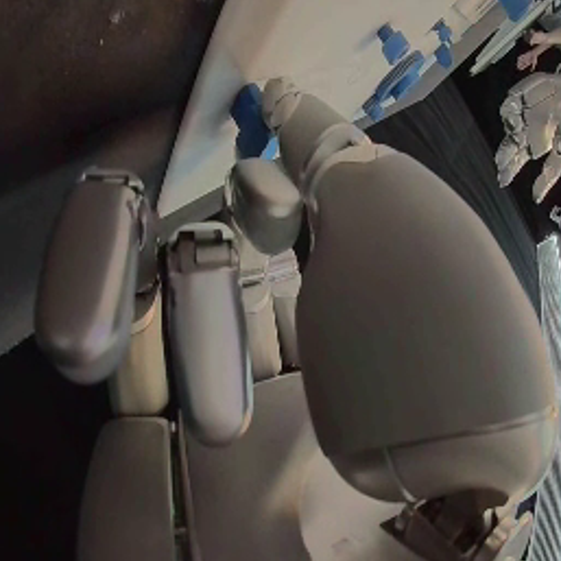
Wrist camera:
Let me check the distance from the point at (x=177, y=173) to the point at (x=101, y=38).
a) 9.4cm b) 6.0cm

a

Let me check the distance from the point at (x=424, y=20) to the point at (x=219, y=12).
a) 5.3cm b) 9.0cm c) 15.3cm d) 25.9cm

c

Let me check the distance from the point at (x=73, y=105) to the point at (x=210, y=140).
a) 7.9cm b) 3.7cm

a

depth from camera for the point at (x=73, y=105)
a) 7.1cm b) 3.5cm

a

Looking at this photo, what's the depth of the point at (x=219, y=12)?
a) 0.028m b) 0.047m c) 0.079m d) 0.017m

c

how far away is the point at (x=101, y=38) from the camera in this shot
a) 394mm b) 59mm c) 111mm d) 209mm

b

